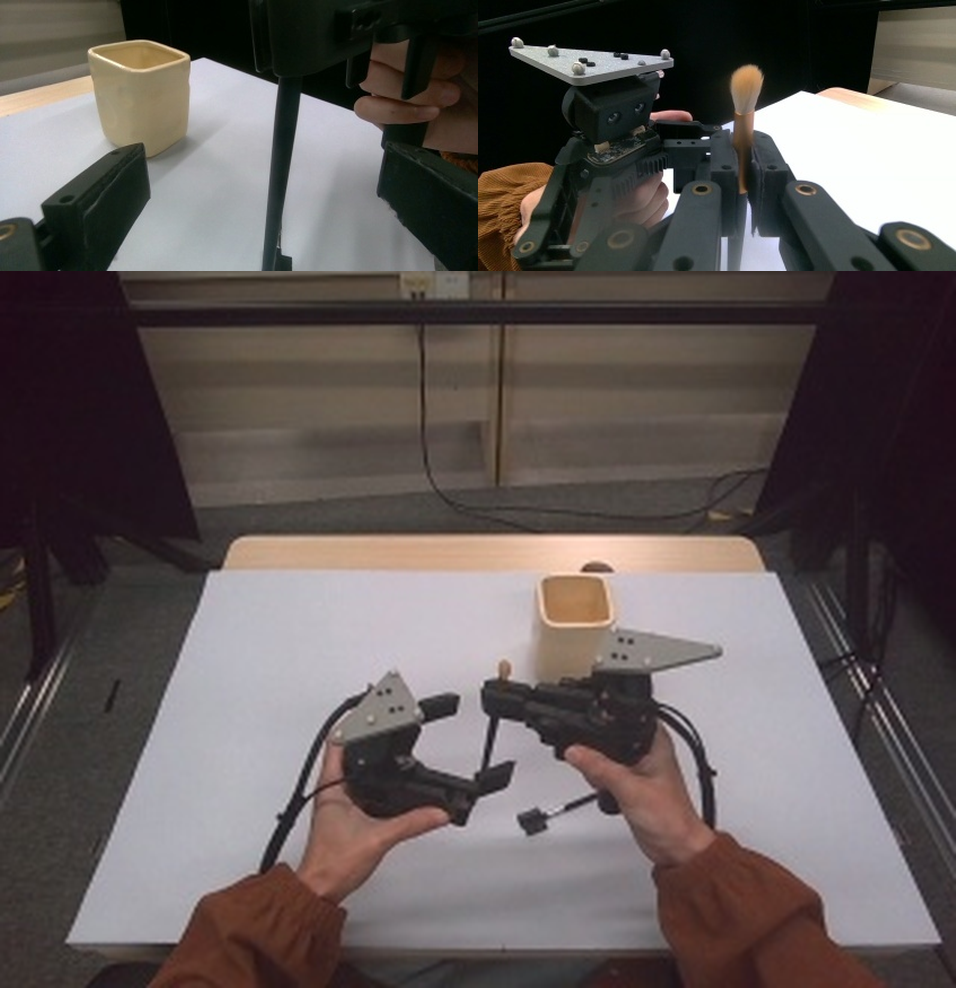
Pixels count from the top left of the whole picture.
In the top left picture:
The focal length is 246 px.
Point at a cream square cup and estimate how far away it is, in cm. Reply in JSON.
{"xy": [140, 95], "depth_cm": 23.3}
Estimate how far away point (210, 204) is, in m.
0.25
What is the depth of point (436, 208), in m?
0.07
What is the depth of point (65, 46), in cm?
133.1
